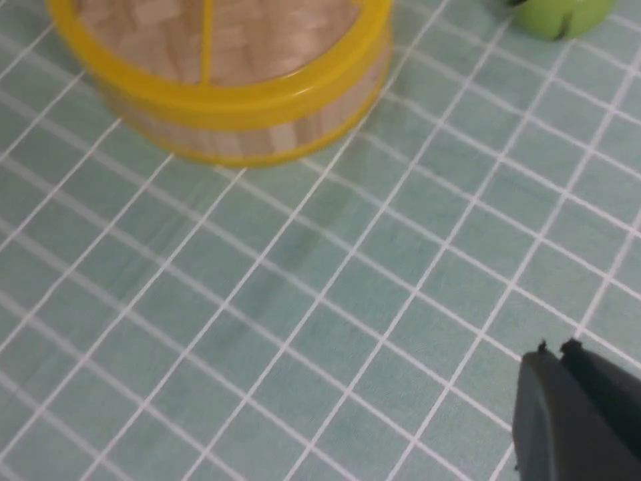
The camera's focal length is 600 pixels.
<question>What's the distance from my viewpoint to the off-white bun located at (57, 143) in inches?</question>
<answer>I don't see the off-white bun anywhere in the frame.</answer>
<question>Give the pixel coordinates of the basket.</question>
<answer>(256, 139)</answer>
<question>I'm checking: the spot at pixel (352, 33) further than 7 inches from the camera?</question>
<answer>yes</answer>
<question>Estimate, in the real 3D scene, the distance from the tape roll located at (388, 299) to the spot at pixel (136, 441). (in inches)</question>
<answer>I can't answer that: there isn't a tape roll in the photo.</answer>
